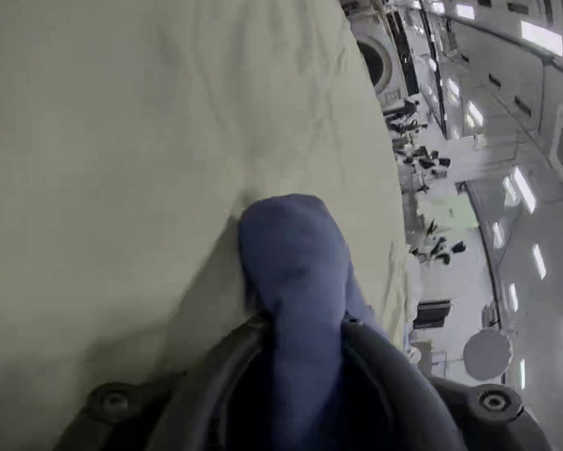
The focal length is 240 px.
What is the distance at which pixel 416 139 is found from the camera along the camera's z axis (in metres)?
5.845

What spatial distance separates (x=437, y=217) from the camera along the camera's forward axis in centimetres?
463.5

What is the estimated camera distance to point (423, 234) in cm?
412.7

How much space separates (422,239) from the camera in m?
4.088

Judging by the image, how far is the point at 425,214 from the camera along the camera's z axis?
4.762 metres

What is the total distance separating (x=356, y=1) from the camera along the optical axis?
31.85 inches

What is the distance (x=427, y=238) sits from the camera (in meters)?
4.015

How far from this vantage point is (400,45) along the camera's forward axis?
1032mm
